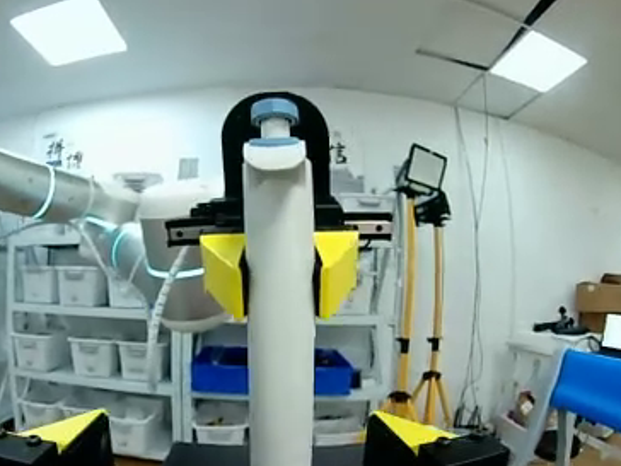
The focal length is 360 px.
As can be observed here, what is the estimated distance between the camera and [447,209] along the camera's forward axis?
6.643 ft

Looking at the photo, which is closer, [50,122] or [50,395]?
[50,395]

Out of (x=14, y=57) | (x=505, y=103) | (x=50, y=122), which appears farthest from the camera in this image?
(x=505, y=103)

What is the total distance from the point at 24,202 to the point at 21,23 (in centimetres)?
190.6

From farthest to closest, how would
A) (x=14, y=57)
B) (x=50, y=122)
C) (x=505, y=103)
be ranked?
(x=505, y=103) > (x=50, y=122) > (x=14, y=57)

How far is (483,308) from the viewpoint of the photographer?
8.366 ft

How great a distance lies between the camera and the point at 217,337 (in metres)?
2.295

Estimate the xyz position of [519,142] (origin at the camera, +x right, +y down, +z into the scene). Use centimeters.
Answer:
(194.8, -88.9, 285.7)

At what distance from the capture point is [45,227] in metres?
1.766

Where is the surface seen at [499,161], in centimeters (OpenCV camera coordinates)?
(164.6, -66.4, 278.6)

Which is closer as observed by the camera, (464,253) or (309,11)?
(309,11)

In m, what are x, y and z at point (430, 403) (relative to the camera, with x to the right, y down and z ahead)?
(0.767, 0.977, 1.915)

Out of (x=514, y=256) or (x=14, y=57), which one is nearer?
(x=14, y=57)

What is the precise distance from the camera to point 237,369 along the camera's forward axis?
66.83 inches

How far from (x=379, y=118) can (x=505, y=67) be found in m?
1.097

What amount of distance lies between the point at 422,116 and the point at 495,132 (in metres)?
0.752

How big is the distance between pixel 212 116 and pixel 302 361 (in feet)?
8.745

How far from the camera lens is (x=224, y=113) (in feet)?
8.322

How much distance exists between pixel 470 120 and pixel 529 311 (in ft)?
5.402

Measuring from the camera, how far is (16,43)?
1.509 m

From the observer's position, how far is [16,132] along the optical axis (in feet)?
7.583

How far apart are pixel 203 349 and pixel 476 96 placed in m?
2.854

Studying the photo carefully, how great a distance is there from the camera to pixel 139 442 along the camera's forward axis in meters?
1.565
